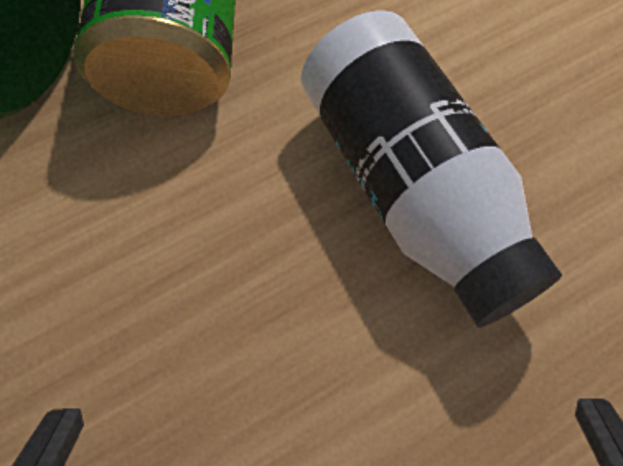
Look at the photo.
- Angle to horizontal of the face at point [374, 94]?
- 25°
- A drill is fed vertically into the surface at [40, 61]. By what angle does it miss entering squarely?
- 90°
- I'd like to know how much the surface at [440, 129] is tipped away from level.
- 3°
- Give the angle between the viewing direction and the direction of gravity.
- 24°
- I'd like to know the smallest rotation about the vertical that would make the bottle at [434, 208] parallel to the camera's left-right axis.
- 64°
